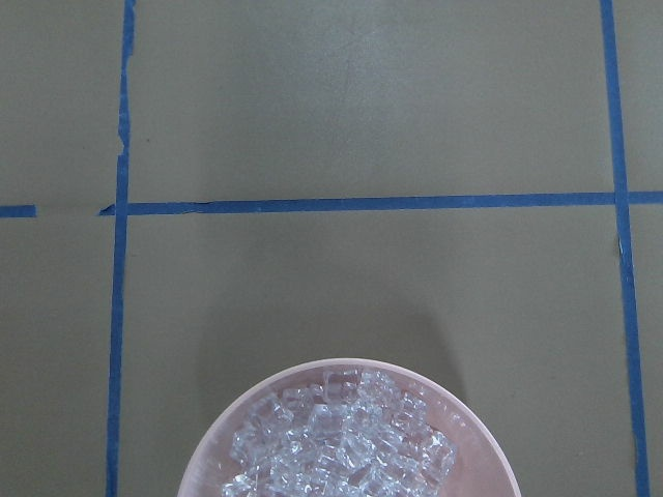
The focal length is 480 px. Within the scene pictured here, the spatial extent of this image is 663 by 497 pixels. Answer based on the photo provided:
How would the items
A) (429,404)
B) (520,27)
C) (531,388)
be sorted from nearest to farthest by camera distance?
(429,404) < (531,388) < (520,27)

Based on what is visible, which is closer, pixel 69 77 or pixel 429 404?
pixel 429 404

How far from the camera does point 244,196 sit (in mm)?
394

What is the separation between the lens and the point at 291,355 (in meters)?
0.380

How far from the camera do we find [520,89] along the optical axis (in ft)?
1.298

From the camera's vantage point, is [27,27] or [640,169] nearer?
[640,169]

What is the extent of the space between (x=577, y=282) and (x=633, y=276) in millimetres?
44

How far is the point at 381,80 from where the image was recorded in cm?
40.0

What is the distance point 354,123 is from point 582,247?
0.209m

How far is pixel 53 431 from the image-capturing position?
15.00 inches

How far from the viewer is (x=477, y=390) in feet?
1.225

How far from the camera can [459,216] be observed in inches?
15.24

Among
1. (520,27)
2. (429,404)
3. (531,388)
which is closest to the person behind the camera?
(429,404)

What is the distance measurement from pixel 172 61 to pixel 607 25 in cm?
36.7

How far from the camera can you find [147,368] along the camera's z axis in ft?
1.259

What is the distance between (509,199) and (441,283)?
3.44 inches

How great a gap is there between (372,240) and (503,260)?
0.106 metres

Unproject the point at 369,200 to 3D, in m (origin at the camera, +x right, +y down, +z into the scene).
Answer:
(0.030, -0.038, 0.391)

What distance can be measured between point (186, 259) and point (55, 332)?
0.122 m

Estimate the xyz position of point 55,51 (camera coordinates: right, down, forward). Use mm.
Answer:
(-240, -169, 412)

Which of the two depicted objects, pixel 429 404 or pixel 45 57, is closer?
pixel 429 404

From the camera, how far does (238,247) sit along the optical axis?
391 mm

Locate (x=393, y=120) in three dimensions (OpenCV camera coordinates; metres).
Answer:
(0.050, -0.105, 0.397)
